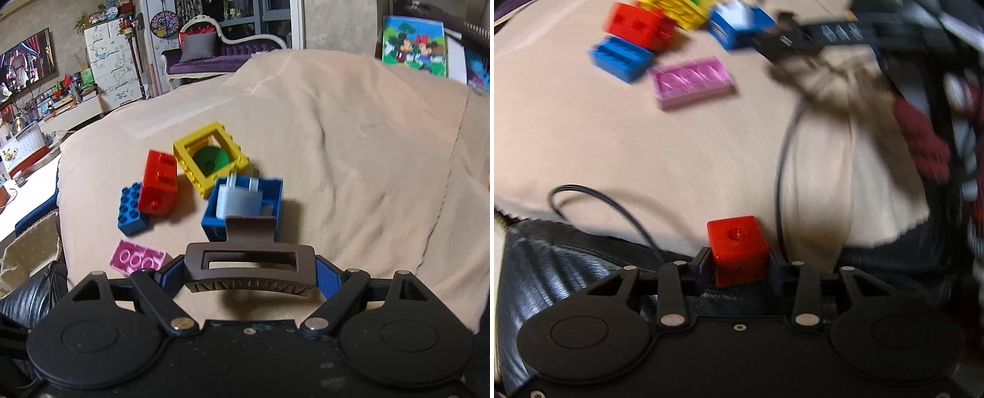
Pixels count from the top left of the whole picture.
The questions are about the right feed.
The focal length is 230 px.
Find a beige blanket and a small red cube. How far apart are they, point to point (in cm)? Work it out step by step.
Beige blanket: at (616, 147), depth ≈ 16.0 cm
Small red cube: at (735, 241), depth ≈ 13.3 cm
Difference in the image plane ≈ 11.7 cm
Depth difference = 16.0 - 13.3 = 2.7 cm
Straight-line distance = √(difference in the image plane² + depth difference²) = √(11.7² + 2.7²) = 12.0 cm
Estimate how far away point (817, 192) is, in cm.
18.6
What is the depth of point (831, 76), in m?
0.244
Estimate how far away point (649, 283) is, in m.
0.089
